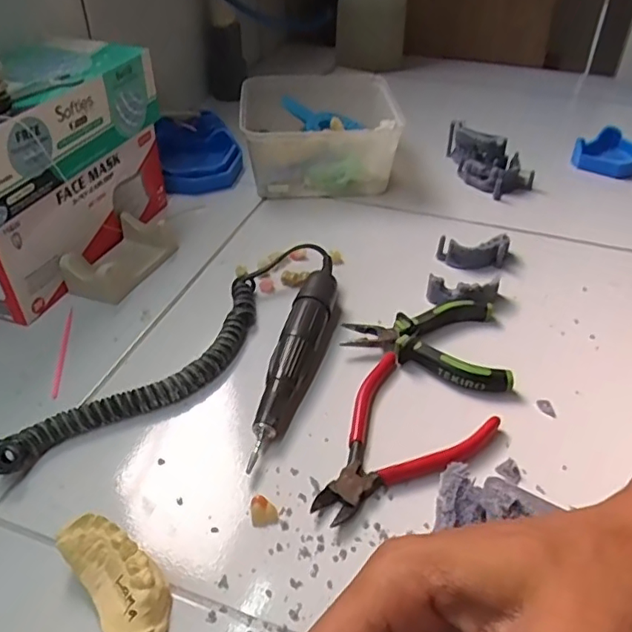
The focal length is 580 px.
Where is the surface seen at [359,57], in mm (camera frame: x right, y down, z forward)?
(63, -373, 832)

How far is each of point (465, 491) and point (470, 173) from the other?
1.225ft

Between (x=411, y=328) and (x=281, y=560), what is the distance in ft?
0.599

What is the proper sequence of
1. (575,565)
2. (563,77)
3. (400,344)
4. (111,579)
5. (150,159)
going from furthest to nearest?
(563,77) > (150,159) > (400,344) > (111,579) > (575,565)

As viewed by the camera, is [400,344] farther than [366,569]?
Yes

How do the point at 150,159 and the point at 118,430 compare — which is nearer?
the point at 118,430

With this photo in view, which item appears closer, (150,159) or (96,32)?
(150,159)

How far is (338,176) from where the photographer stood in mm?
556

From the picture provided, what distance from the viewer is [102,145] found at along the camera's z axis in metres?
0.449

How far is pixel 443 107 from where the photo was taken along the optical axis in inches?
35.78

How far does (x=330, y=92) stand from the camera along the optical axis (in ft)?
2.051

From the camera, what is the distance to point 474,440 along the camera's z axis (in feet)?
1.126

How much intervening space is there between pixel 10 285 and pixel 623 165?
595 mm

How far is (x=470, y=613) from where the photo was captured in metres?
0.182

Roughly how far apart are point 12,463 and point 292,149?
1.203 ft

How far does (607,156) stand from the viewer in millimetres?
619

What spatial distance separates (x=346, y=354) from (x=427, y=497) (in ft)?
0.396

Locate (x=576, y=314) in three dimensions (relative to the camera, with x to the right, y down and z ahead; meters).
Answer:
(0.201, -0.001, 0.444)

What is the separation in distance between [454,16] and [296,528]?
0.759 meters

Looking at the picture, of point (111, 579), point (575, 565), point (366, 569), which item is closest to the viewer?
point (575, 565)

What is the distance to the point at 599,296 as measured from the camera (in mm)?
462

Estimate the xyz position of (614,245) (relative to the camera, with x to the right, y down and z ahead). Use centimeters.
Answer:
(26.6, -6.3, 51.3)

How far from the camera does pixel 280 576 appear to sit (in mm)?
291
